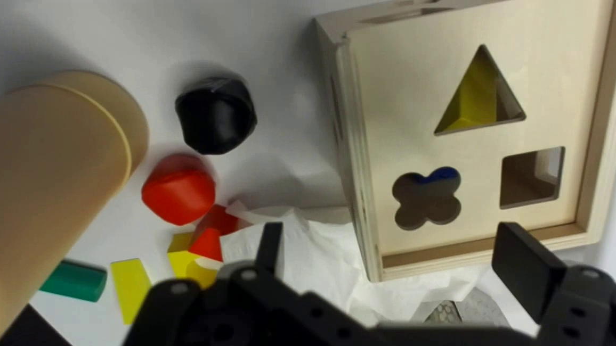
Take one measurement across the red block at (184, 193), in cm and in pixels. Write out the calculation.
Physical span ≈ 5.6 cm
Endpoints: (155, 165), (205, 214)
Apparent span = √((205 − 155)² + (214 − 165)²) = 70 px
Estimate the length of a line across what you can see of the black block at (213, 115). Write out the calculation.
Physical span ≈ 5.4 cm
Endpoints: (181, 126), (253, 104)
Apparent span = √((253 − 181)² + (126 − 104)²) = 75 px
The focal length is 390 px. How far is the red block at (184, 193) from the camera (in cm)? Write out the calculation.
Depth = focal length × physical span / apparent span = 390 × 5.6 / 70 = 31.2 cm
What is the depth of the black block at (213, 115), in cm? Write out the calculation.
Depth = focal length × physical span / apparent span = 390 × 5.4 / 75 = 28.1 cm
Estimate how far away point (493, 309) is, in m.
0.401
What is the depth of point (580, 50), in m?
0.187
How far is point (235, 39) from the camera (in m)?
0.291
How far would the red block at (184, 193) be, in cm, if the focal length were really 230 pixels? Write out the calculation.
Depth = focal length × physical span / apparent span = 230 × 5.6 / 70 = 18.4 cm
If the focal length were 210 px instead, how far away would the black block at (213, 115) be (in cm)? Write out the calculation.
Depth = focal length × physical span / apparent span = 210 × 5.4 / 75 = 15.1 cm
